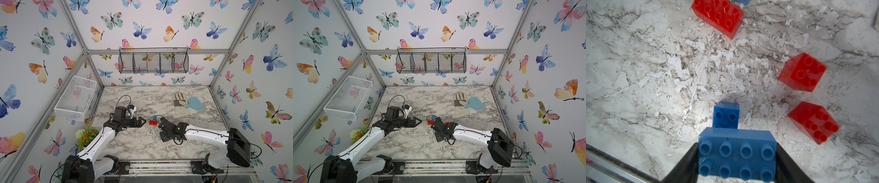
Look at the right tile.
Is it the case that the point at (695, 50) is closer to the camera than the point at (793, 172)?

No.

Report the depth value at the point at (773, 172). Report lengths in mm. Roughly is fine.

Approx. 71 millimeters.

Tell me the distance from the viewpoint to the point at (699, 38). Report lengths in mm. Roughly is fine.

Approx. 157 millimeters.

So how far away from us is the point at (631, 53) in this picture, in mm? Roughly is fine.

Approx. 163 millimeters.

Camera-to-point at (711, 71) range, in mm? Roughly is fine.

Approx. 159 millimeters.

